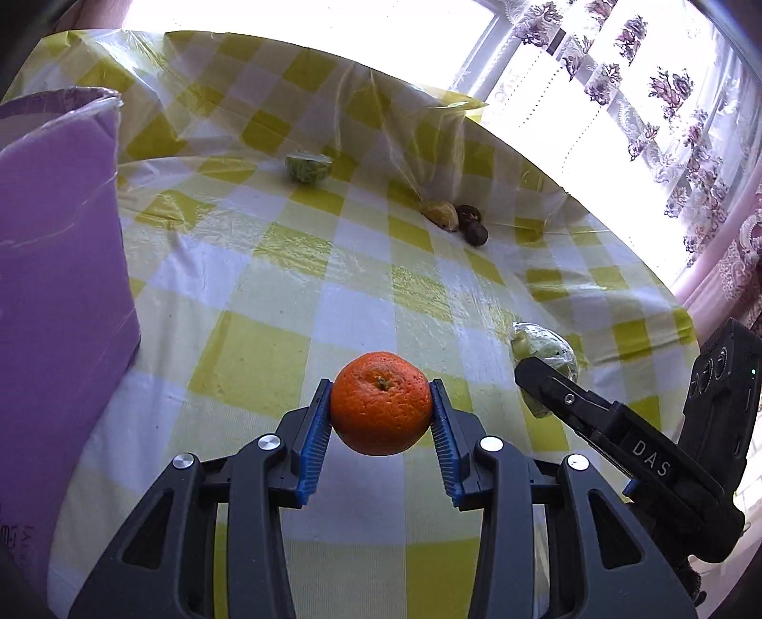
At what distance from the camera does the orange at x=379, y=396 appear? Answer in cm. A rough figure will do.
It's 10 cm away.
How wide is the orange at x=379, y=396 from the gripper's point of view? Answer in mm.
Looks like 38 mm.
